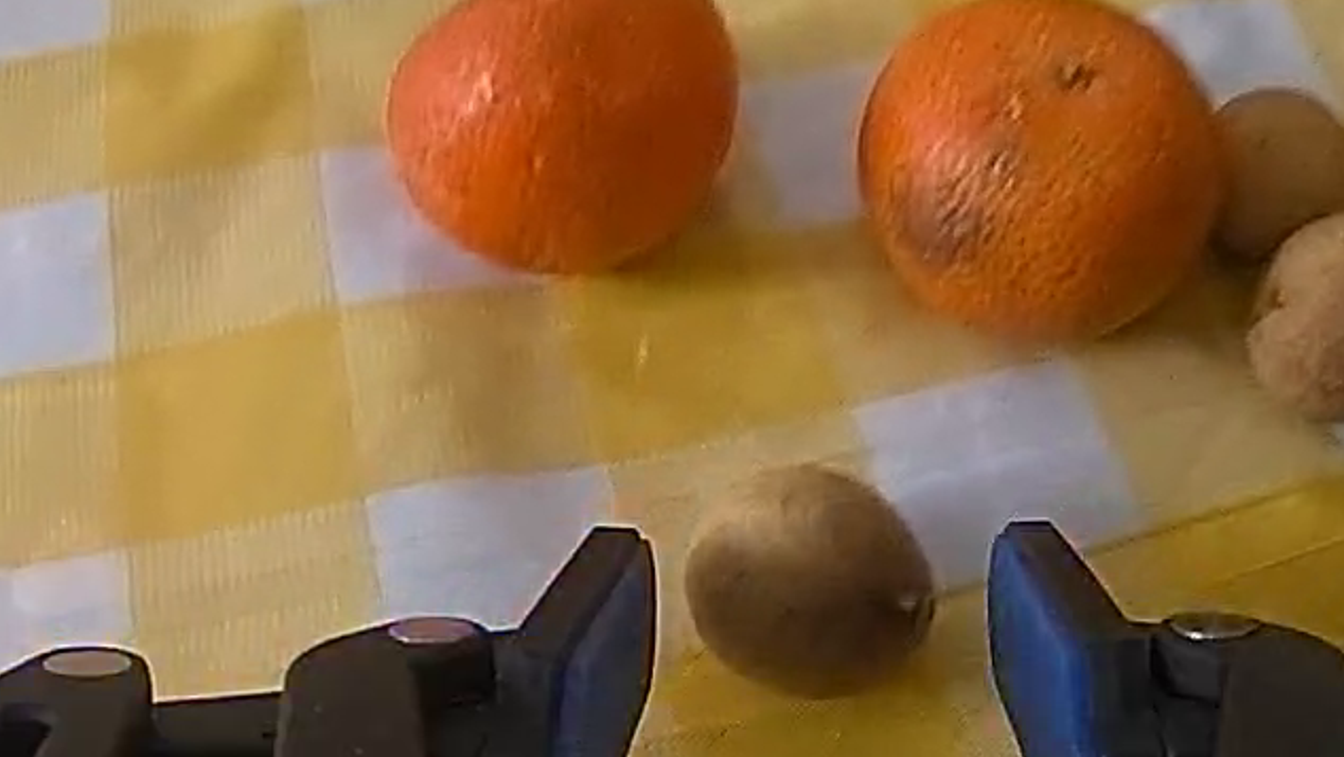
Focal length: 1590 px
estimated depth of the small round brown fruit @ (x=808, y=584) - 16.1 centimeters
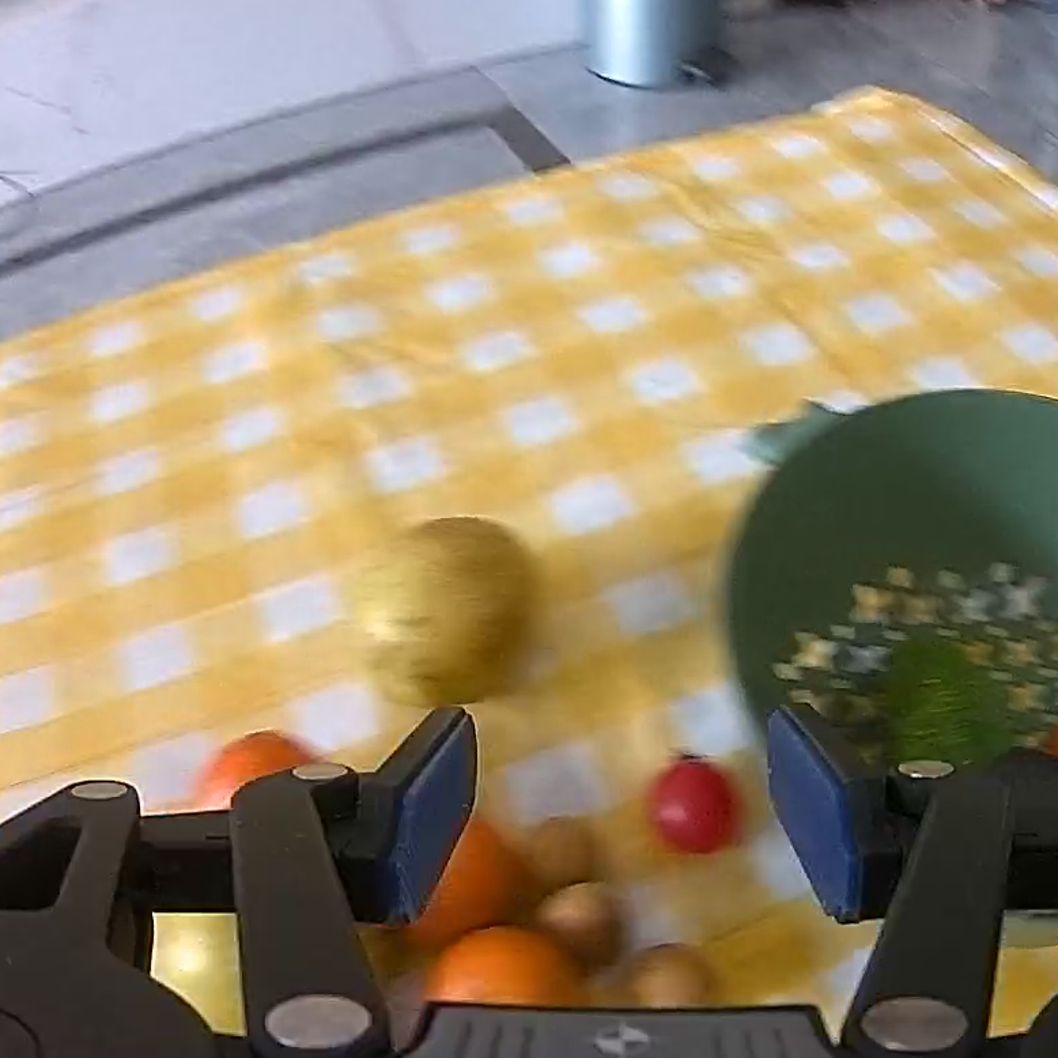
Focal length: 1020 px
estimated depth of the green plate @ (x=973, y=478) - 35.3 centimeters
